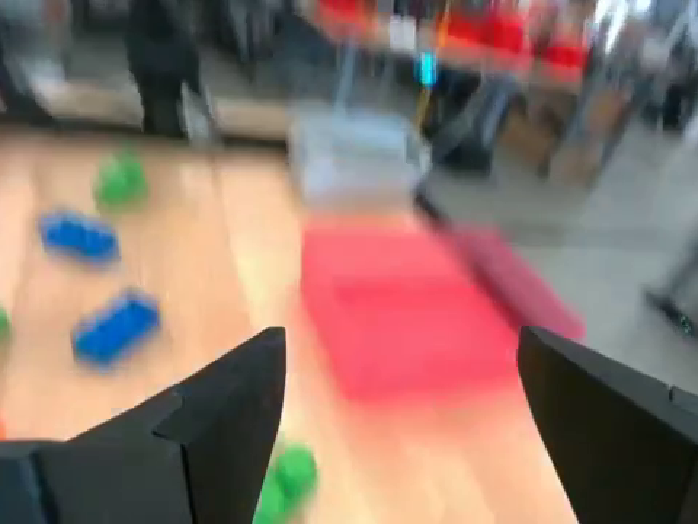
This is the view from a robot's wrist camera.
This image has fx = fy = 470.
Prompt: Would moving the gripper 50 cm in its pointing direction leave it still before the blue block near (117, 328)?
Response: nope

Prompt: On which side, left or right, of the fingers is the blue block near (117, 328)?
Response: left

